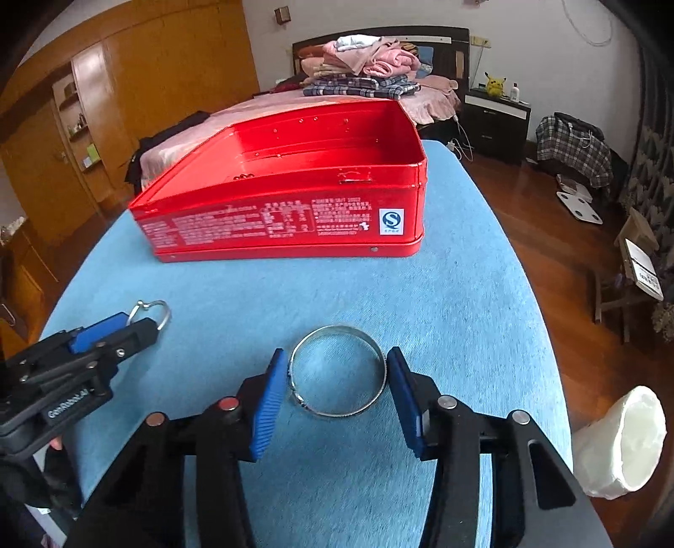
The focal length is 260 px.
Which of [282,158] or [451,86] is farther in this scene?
[451,86]

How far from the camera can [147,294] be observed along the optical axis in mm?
185

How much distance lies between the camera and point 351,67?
0.898 meters

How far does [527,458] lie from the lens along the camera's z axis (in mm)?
43

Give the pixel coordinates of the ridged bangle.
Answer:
(337, 371)

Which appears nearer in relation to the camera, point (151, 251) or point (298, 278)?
point (298, 278)

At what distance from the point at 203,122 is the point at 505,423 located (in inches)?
78.46

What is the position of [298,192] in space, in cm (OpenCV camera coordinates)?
(-2.2, -5.5, 14.2)

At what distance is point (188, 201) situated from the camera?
0.501 ft

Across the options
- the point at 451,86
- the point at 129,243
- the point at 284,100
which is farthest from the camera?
the point at 451,86

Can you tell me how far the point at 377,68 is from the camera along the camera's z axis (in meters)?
0.871

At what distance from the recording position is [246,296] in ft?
0.550

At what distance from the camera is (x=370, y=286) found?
160 millimetres

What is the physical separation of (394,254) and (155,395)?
18.4 cm

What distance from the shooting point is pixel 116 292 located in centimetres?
19.5

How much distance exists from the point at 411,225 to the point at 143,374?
0.204m

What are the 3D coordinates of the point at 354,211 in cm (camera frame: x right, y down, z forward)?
(1.0, -4.5, 14.9)

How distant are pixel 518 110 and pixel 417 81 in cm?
73.8
